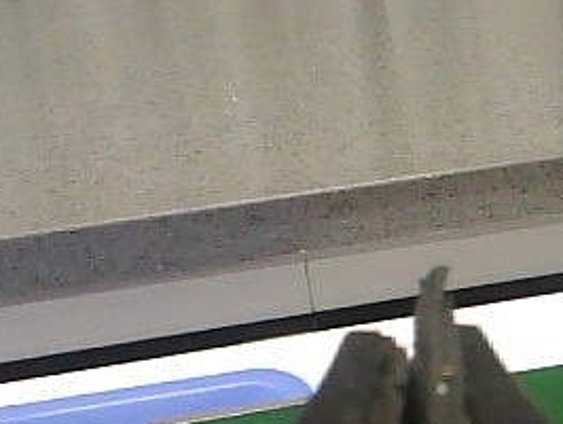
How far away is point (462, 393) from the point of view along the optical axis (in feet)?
0.31

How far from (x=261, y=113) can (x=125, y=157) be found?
0.360 ft

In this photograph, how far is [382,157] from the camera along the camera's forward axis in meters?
0.67

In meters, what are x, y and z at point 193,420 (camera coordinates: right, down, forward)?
(-0.038, 0.093, 0.482)

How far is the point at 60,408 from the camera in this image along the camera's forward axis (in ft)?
1.91

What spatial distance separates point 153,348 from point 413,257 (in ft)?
0.57

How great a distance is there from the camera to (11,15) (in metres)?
1.21

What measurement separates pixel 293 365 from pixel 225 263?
0.07 m

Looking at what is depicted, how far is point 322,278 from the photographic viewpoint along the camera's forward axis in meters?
0.66

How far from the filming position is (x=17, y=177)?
2.389 feet

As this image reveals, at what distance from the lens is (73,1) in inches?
48.77

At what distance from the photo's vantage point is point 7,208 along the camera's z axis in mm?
679

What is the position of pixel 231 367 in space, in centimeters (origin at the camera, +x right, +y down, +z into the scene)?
(-3.0, 9.5, 65.3)

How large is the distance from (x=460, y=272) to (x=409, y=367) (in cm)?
55.3

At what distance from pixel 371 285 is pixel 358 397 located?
56.5 cm

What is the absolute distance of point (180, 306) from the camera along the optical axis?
0.66m

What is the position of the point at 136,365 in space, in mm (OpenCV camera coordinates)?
(-89, 95, 671)

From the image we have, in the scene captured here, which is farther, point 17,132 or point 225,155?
point 17,132

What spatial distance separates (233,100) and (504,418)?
2.422ft
